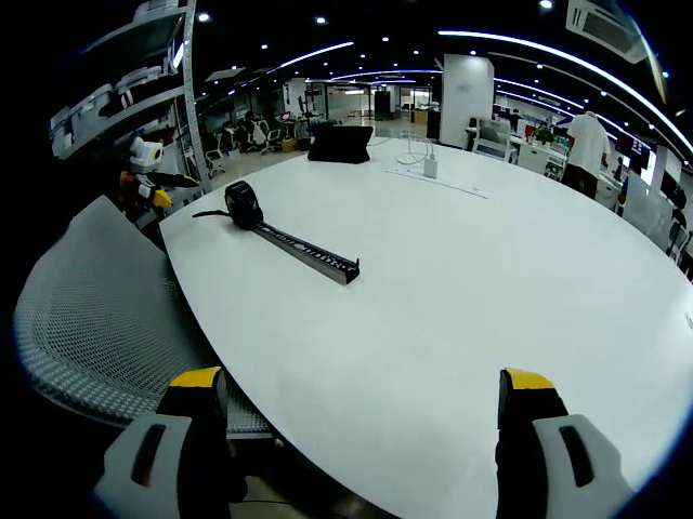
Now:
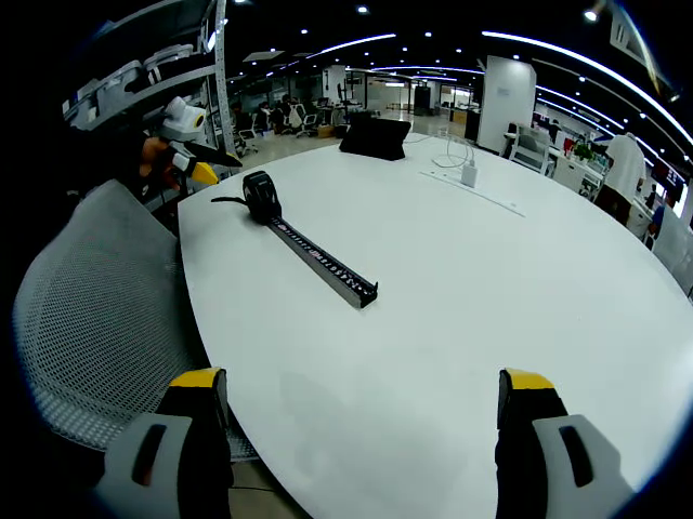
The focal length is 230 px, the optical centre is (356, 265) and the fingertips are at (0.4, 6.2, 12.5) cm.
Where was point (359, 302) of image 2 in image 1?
[344, 278]
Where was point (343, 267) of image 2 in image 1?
[327, 253]
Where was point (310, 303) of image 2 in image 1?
[300, 286]
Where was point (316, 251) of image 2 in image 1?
[300, 244]
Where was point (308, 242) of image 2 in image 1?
[291, 238]
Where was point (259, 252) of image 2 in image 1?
[246, 254]
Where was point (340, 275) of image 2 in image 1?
[325, 259]
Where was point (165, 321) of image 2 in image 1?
[166, 323]
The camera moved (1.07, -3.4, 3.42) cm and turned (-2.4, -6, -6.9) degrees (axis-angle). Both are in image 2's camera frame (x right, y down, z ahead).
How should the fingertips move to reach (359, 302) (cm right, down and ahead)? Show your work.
In image 1: (344, 278)
Lens distortion: small
Without the rotation = (344, 278) rotated by (2.4, 6, 6.9) degrees = (367, 268)
Disparity in y = 268 − 302 = -34 px
Pixels from centre = 268 − 265 = 3 px
Depth = (focal length × move down − pixels from centre × move ahead) / disparity = (230 × (-3.4) − 3 × 3.42) / (-34) = (-782 − 10.26) / (-34) = -792.26 / (-34) = 23.3 cm
Right of the camera = (x − centre x) × depth / focal length = (359 − 356) × 23.3 / 230 = 0.3 cm
Down from the camera = (y − centre y) × depth / focal length = (302 − 265) × 23.3 / 230 = 3.7 cm
From the fingertips = (right, down, depth) − fingertips = (0.3, 3.7, 23.3) − (0.4, 6.2, 12.5) = (-0.1, -2.5, 10.8) cm
Would closing now pinch that exact spot? no
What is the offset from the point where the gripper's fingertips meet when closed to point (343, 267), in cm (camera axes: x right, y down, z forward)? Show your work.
In image 1: (327, 253)
Lens distortion: small
Without the rotation = (327, 253) rotated by (2.4, 6, 6.9) degrees = (353, 242)
Disparity in y = 242 − 267 = -25 px
Pixels from centre = 242 − 265 = -23 px
Depth = (focal length × move down − pixels from centre × move ahead) / disparity = (230 × (-3.4) − (-23) × 3.42) / (-25) = (-782 − (-78.66)) / (-25) = -703.34 / (-25) = 28.1 cm
Right of the camera = (x − centre x) × depth / focal length = (343 − 356) × 28.1 / 230 = -1.6 cm
Down from the camera = (y − centre y) × depth / focal length = (267 − 265) × 28.1 / 230 = 0.2 cm
From the fingertips = (right, down, depth) − fingertips = (-1.6, 0.2, 28.1) − (0.4, 6.2, 12.5) = (-2.0, -6.0, 15.6) cm
Would closing now pinch that exact spot? no
